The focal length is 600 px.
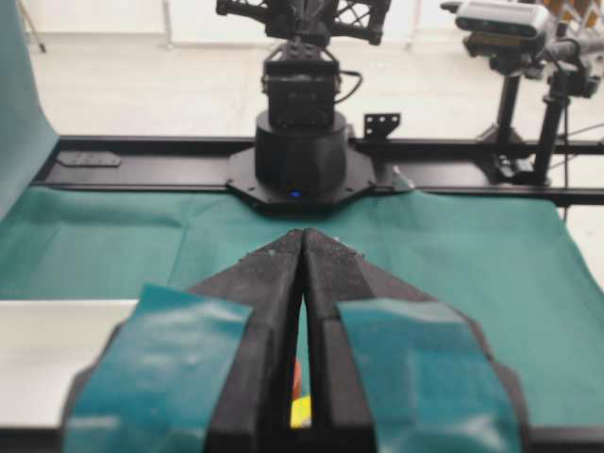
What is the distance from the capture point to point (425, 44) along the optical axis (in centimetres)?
413.7

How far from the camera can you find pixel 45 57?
3.893m

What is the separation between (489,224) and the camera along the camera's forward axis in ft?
2.469

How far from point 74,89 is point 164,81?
500 millimetres

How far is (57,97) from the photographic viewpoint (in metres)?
3.197

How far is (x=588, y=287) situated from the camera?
0.645 meters

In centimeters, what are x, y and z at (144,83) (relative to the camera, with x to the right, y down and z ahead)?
(-84.0, -79.5, 342.2)

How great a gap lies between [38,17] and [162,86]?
4.814 ft

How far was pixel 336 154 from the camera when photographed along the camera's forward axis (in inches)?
31.22

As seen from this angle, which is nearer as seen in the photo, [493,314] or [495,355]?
[495,355]

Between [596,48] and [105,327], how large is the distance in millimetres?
699

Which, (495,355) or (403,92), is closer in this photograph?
(495,355)

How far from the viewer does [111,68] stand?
3.686 meters

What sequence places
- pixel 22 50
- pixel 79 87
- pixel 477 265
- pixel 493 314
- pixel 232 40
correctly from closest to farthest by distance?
pixel 493 314 → pixel 477 265 → pixel 22 50 → pixel 79 87 → pixel 232 40

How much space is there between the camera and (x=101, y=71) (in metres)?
3.623

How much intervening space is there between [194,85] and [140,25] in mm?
1088

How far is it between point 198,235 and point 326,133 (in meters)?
0.208

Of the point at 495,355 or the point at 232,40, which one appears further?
the point at 232,40

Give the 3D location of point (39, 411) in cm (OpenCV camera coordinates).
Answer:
(-20.4, 15.3, 48.2)

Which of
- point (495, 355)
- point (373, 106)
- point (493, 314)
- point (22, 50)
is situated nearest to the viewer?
point (495, 355)

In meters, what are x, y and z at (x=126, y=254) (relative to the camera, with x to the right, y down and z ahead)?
(-0.191, 0.037, 0.695)

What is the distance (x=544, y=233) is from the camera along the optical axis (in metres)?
0.738

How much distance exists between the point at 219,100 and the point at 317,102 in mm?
2500
